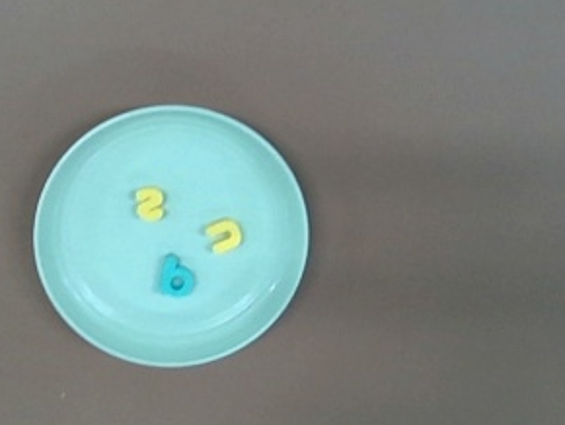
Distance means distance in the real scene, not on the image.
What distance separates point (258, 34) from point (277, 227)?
0.14 metres

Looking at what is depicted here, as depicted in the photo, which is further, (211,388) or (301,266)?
(211,388)

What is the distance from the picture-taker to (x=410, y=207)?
0.58m

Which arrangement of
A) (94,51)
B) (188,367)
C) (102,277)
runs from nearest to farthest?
(94,51) → (102,277) → (188,367)

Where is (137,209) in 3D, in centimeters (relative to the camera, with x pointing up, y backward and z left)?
(0.2, -54.6, 10.7)

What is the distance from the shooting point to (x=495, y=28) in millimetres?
555

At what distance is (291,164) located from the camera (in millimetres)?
562

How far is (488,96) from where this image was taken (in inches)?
22.38

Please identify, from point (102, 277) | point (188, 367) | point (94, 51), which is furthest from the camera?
point (188, 367)

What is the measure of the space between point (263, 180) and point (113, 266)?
0.13 meters

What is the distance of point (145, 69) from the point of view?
529 millimetres

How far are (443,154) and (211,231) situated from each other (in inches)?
7.12

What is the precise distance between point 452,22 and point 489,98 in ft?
0.20

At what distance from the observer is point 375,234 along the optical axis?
586 mm

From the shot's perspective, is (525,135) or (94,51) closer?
(94,51)

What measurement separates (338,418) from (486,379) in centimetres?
12.5

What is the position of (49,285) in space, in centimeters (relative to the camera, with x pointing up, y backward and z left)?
(-5.4, -53.8, 17.1)

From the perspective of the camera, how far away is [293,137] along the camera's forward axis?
0.56 metres

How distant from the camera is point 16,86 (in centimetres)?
51.9

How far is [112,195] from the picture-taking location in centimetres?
54.1

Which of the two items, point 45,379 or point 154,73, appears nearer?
point 154,73

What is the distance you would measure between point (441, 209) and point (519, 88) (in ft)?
0.34

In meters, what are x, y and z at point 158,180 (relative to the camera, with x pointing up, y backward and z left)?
(0.023, -0.544, 0.091)
